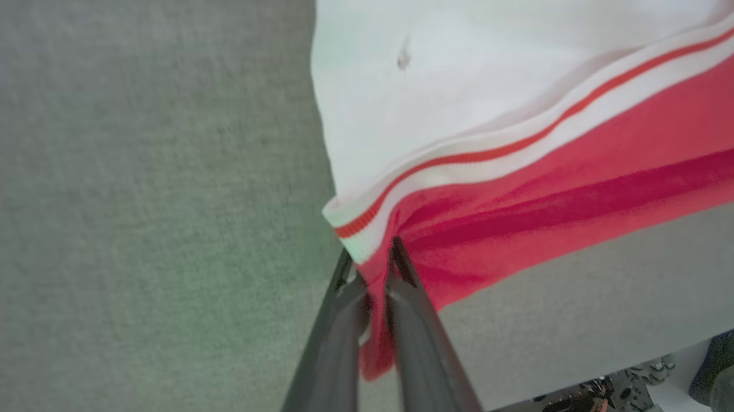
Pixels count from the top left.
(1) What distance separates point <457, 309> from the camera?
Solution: The camera is 0.128 metres from point <457, 309>.
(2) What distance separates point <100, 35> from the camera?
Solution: The camera is 0.080 metres from point <100, 35>.
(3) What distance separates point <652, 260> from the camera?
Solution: The camera is 0.142 metres from point <652, 260>.
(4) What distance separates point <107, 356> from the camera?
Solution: The camera is 0.106 metres from point <107, 356>.
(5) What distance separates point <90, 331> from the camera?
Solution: The camera is 0.102 metres from point <90, 331>.
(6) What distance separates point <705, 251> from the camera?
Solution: The camera is 0.149 metres from point <705, 251>.
